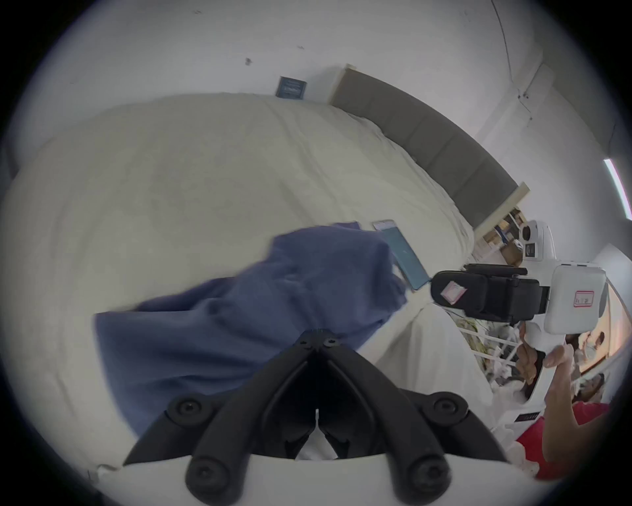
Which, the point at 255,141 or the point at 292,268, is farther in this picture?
the point at 255,141

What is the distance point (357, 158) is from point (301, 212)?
0.35m

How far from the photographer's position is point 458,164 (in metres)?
0.56

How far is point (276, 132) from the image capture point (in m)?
0.45

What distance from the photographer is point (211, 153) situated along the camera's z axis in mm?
310

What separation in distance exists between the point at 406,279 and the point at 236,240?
0.30 meters

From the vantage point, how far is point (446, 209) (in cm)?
59.5

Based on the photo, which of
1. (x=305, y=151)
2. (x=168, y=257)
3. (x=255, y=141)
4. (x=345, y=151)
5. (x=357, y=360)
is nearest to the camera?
(x=357, y=360)

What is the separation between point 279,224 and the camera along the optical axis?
11.12 inches

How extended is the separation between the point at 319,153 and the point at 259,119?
0.802ft

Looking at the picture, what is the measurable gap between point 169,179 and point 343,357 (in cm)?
35.5

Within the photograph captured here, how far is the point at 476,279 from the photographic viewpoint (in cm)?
13.5

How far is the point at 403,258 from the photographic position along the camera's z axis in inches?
13.99

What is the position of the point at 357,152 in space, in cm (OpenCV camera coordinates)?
(13.9, -34.1, 56.3)

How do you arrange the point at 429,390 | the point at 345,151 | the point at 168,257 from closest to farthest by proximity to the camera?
the point at 168,257 < the point at 429,390 < the point at 345,151

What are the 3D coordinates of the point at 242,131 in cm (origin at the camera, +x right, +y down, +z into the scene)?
(-19.0, -31.6, 39.5)

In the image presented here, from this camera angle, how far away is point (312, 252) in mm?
238

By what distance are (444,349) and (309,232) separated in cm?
31.0

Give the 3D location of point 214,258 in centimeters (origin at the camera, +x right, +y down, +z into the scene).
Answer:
(-12.7, 0.6, 21.4)

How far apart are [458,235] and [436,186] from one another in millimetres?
232

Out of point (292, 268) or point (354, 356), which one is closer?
point (354, 356)

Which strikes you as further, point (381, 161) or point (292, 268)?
point (381, 161)

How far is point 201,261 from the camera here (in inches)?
8.03
